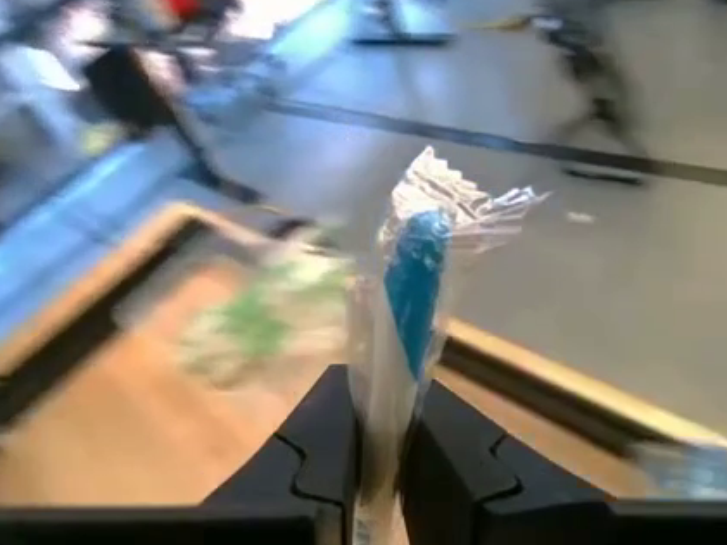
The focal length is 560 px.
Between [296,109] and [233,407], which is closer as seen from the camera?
[233,407]

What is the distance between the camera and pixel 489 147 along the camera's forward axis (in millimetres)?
2212

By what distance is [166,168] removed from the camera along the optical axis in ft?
10.56

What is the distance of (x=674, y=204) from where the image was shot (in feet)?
5.43

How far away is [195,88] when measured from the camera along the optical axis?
11.769 feet

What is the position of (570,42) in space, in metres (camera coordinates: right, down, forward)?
(0.610, -0.682, 1.704)

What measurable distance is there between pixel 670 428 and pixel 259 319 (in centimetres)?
30.0

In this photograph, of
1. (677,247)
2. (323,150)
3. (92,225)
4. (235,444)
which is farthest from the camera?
(92,225)

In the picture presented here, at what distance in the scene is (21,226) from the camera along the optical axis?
3241 millimetres

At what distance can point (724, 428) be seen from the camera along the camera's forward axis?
117.1 centimetres

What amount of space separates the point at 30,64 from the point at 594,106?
3.01 meters

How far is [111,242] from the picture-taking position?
2799mm

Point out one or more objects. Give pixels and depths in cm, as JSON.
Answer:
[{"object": "blue toothbrush", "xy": [415, 297], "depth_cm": 7.6}]

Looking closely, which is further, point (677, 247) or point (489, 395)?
point (677, 247)

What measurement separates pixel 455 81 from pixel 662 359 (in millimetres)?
1797

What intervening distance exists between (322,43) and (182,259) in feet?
11.34

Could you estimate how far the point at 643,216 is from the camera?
1.67 metres

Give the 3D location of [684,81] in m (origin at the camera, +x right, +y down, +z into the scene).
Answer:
(1.136, -0.677, 2.062)
